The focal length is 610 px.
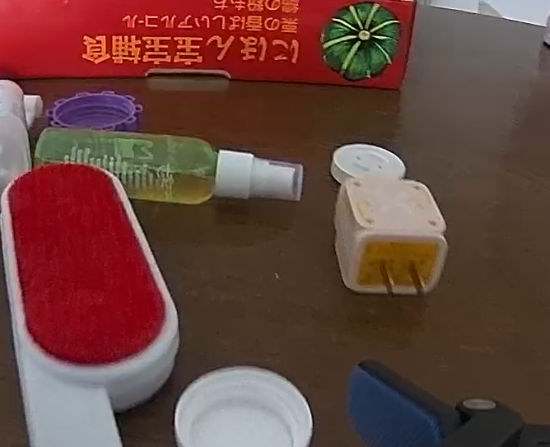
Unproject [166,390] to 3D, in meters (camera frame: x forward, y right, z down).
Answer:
(0.203, -0.036, 0.058)

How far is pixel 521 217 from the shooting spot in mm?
322

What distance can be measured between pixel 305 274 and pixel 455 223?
3.73 inches

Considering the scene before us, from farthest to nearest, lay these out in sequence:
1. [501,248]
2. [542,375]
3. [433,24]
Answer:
[433,24] > [501,248] > [542,375]

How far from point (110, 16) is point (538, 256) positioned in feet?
1.024

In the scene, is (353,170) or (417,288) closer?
(417,288)

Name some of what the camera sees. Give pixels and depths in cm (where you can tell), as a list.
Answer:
- red lint brush (89, 277): 20.5 cm
- purple ring (93, 110)
- beige plug (389, 235): 24.1 cm
- green spray bottle (142, 165): 28.0 cm
- white cap (243, 429): 17.7 cm
- red cardboard box (192, 38): 41.4 cm

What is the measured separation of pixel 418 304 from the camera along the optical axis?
0.837 feet

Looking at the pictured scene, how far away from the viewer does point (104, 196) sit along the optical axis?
24.7 centimetres

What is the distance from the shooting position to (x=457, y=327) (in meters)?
0.245

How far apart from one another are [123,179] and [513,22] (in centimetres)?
61.1

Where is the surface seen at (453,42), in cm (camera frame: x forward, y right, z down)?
(58.8, 18.6, -18.0)

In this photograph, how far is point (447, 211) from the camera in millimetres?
318

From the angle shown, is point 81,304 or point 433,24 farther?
point 433,24

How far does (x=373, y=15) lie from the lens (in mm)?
417

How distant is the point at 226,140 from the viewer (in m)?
0.362

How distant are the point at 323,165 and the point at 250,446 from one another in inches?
8.03

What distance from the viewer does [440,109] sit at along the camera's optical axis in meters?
0.437
